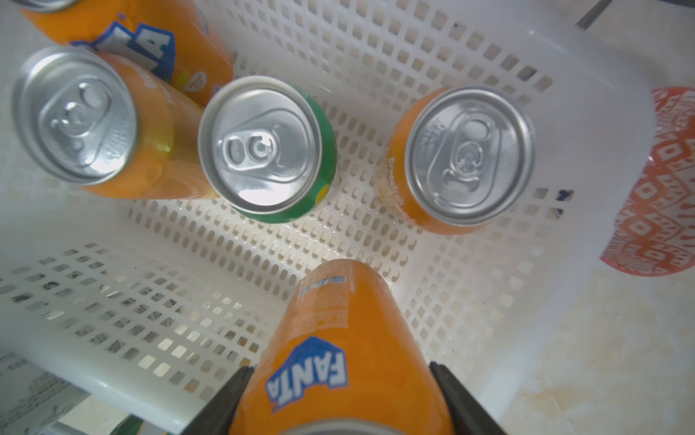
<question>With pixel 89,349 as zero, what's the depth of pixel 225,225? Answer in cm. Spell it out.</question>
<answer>nine centimetres</answer>
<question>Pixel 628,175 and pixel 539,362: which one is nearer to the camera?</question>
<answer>pixel 628,175</answer>
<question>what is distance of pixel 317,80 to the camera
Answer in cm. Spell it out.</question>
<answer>twenty-one centimetres</answer>
